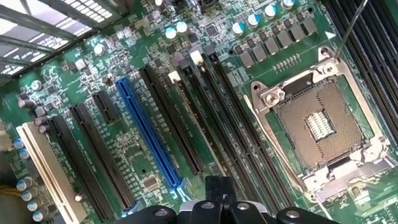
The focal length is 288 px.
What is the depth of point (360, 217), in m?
0.215
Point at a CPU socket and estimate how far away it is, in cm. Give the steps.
Location: (318, 122)
Edges: (293, 77), (349, 180)
Span in the image = sqrt((349 - 293)^2 + (180 - 77)^2) = 117 px
Physical span: about 8.4 cm
Distance from the camera = focal length * physical span / span in the image = 288 * 8.4 / 117 = 20.7 cm
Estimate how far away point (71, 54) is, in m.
0.225
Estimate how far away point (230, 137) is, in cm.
21.8
